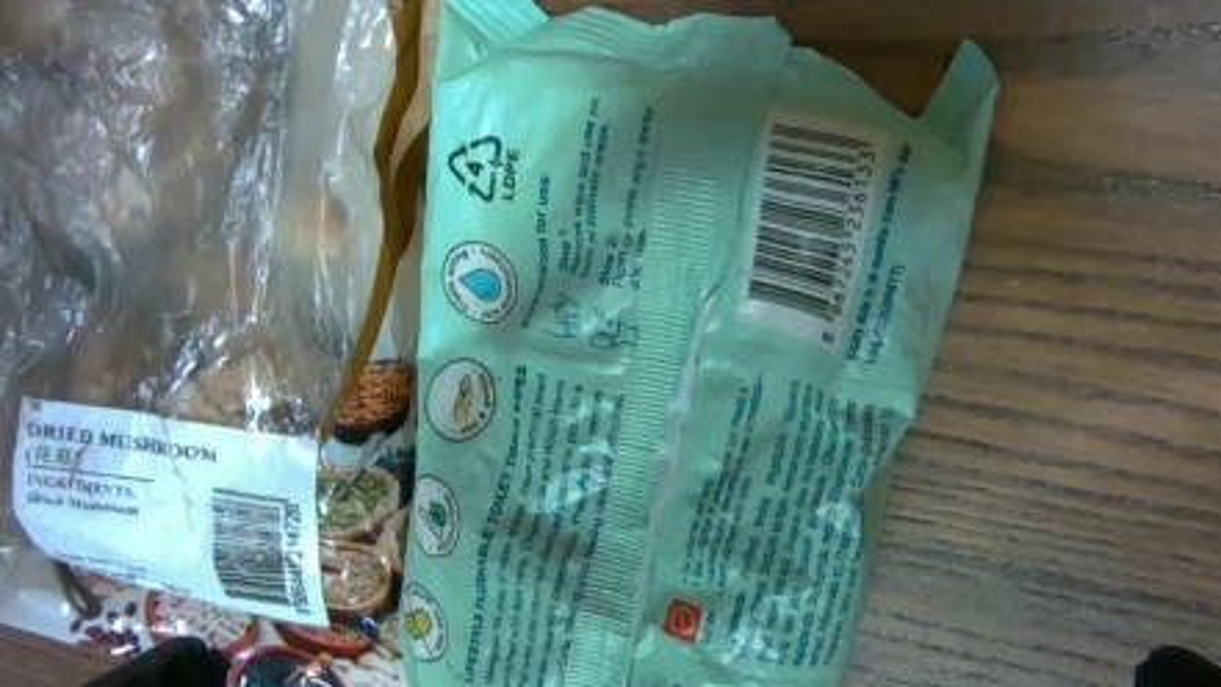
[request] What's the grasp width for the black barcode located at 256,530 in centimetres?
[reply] around 1.5cm
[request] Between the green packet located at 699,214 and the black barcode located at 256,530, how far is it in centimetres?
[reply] around 9.3cm
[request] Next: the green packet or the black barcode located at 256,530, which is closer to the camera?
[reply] the green packet
